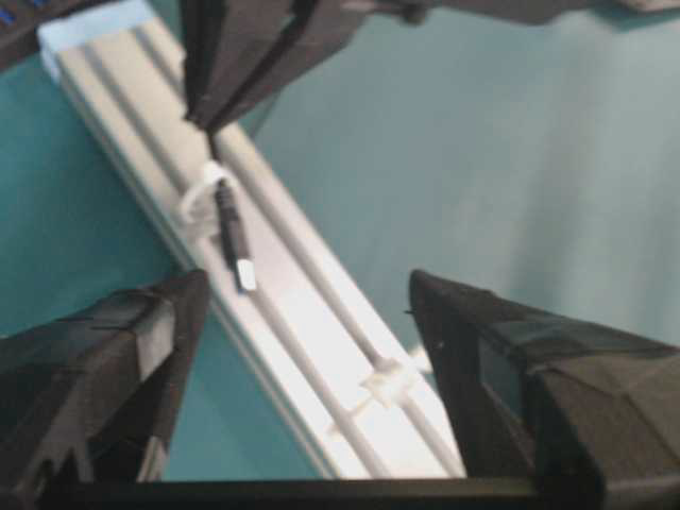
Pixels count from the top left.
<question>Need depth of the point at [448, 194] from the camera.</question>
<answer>The camera is 39.5 cm from the point at [448, 194].</answer>
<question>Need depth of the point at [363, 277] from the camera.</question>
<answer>The camera is 35.8 cm from the point at [363, 277].</answer>
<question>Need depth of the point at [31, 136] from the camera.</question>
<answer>The camera is 34.5 cm from the point at [31, 136].</answer>
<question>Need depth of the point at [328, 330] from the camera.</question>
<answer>The camera is 31.1 cm from the point at [328, 330].</answer>
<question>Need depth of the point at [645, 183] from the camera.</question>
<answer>The camera is 43.8 cm from the point at [645, 183].</answer>
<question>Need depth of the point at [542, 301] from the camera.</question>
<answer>The camera is 37.9 cm from the point at [542, 301].</answer>
